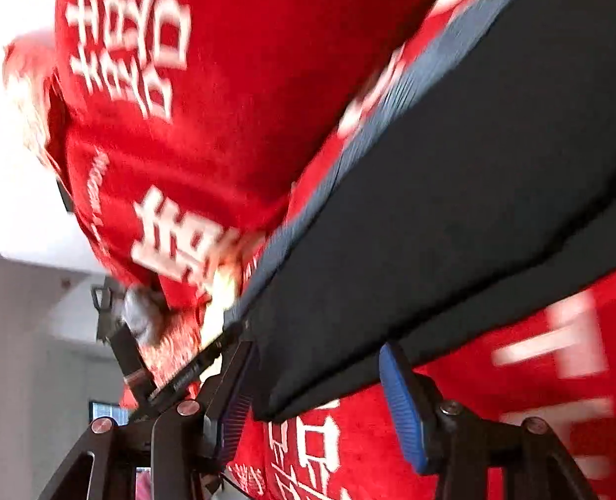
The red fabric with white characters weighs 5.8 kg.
Prompt: How much distance lies between the pants seen at x=473, y=181 and the red blanket seen at x=225, y=82, point to point? [mm]
Response: Roughly 322 millimetres.

Prompt: Tell me how far it is between point x=295, y=277 and point x=551, y=144. [mm]
Response: roughly 265 millimetres

Prompt: Looking at this photo, would you say the red blanket seen at x=225, y=82 is nearer to the camera than the pants seen at x=473, y=181? Answer yes or no.
Response: No

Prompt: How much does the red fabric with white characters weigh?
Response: 5.8 kg

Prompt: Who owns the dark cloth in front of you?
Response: I can't tell from the photo.

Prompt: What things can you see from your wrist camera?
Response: I can see a dark piece of clothing or cloth, red fabric with white characters, red cushion-like shapes, and my gripper's jaws.

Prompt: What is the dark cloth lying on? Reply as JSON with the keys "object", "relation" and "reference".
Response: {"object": "dark cloth", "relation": "on", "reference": "red fabric with white characters"}

Prompt: Does the camera see point x=352, y=247 at a greater distance than point x=189, y=252? Answer yes or no.
Response: No

